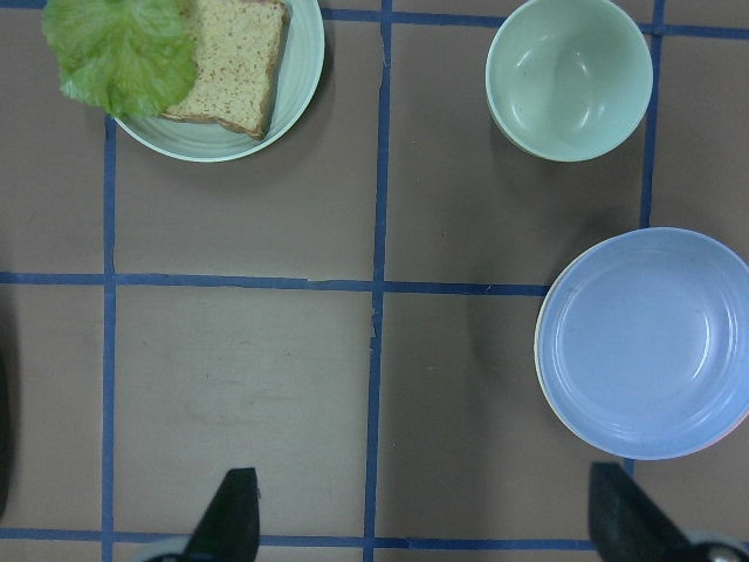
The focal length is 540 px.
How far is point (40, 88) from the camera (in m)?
0.477
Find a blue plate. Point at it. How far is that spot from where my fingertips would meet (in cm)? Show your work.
Where the fingertips would meet: pixel (419, 477), depth ≈ 16.0 cm
Blue plate: pixel (644, 324), depth ≈ 49.3 cm
Forward = object depth − fingertip depth = 49.3 − 16.0 = 33.3 cm
Right of the fingertips ≈ 22.9 cm
Down from the fingertips ≈ -1.8 cm
Total distance = √(forward² + right² + down²) = √(33.3² + 22.9² + (-1.8)²) = 40.5 cm
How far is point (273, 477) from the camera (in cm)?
49.6
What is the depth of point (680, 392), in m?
0.495
